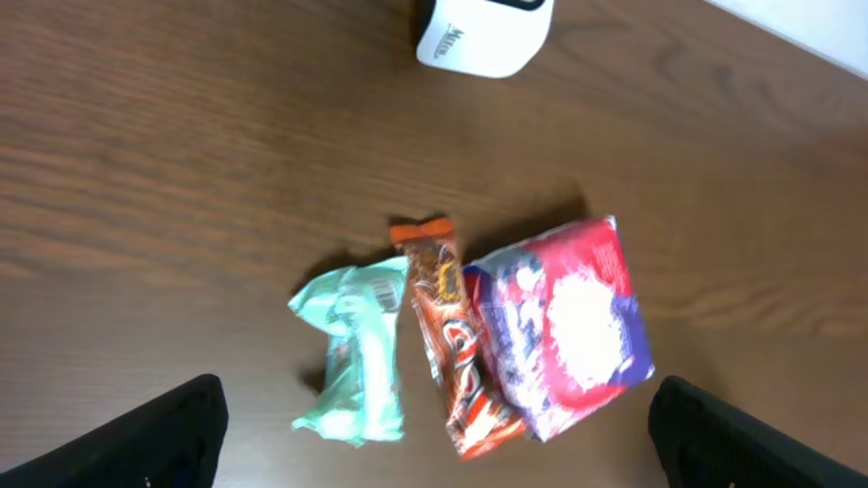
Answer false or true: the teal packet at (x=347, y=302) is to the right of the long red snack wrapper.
false
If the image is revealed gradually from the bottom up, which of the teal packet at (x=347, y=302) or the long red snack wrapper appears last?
the teal packet
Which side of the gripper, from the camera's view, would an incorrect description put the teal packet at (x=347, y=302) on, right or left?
right
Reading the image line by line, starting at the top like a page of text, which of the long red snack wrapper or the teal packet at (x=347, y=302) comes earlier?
the teal packet
